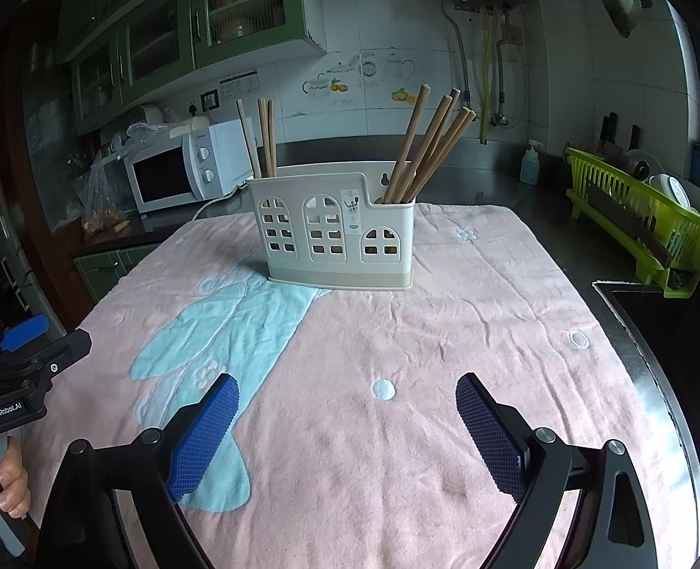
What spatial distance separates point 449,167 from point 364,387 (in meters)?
1.007

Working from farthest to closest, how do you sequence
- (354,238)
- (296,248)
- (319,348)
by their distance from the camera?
(296,248) → (354,238) → (319,348)

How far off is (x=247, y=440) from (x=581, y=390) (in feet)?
1.006

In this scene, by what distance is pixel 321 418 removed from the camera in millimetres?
219

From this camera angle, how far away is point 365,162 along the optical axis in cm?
33.0

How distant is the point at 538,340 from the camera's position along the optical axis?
258 mm

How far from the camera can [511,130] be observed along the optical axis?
2.948 feet

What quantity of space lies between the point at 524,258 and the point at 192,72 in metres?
1.043

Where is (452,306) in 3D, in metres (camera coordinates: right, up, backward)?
(0.117, -0.024, -0.316)

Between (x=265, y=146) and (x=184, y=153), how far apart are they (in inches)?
24.48

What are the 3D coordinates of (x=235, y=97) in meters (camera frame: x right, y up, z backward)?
(-0.463, 0.775, -0.953)

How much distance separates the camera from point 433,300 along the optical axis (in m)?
0.328

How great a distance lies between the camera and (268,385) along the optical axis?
0.250m

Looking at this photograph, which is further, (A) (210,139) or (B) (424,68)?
(B) (424,68)

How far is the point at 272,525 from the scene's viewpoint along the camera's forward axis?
0.143 metres

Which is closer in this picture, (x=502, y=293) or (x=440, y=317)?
(x=440, y=317)

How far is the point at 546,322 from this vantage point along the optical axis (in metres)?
0.277

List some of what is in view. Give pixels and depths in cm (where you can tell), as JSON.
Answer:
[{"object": "white microwave", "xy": [181, 170], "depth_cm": 79.0}, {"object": "cream plastic utensil holder", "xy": [339, 231], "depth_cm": 32.2}, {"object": "green dish rack", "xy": [644, 222]}, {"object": "pink towel", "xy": [464, 330], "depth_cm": 28.4}]
